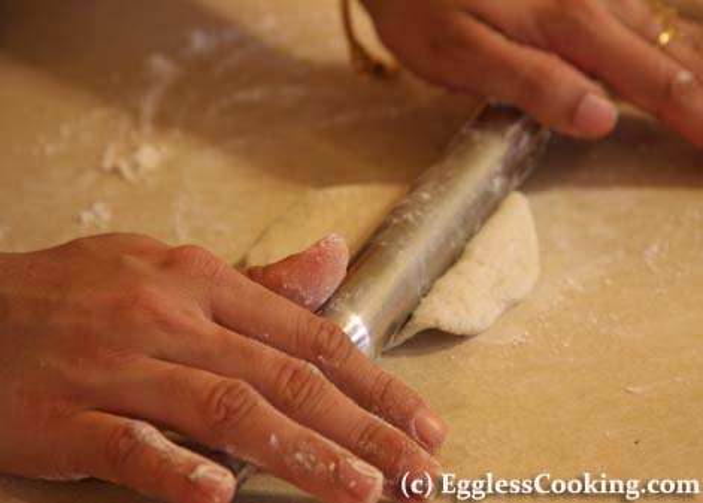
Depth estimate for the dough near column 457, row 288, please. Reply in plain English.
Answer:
Roughly 51.5 cm from the viewpoint.
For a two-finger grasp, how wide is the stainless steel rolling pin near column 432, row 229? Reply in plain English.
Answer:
Best guess: 2.7 cm.
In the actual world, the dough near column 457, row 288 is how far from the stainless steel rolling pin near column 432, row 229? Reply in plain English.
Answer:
Close to 2.4 cm.
